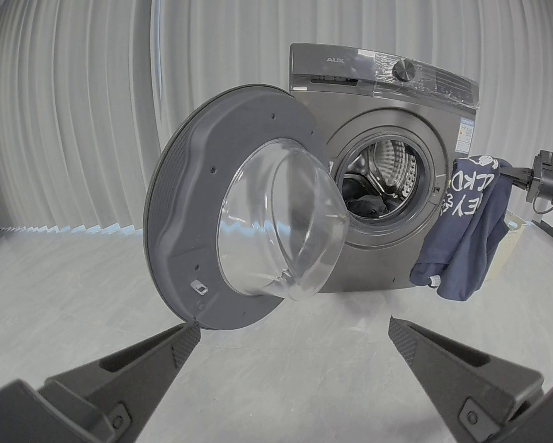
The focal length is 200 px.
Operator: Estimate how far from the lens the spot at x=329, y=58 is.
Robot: approximately 0.395 m
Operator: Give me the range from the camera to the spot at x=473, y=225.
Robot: approximately 0.294 m
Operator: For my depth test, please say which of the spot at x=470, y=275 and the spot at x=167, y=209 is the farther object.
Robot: the spot at x=470, y=275
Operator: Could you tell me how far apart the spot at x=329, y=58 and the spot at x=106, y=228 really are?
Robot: approximately 1.712 m
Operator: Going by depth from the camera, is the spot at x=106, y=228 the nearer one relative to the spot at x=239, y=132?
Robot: no
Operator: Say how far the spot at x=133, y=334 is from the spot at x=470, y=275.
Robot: approximately 1.071 m
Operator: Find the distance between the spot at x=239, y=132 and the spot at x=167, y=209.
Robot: approximately 0.125 m
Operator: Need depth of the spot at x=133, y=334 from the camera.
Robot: approximately 0.614 m
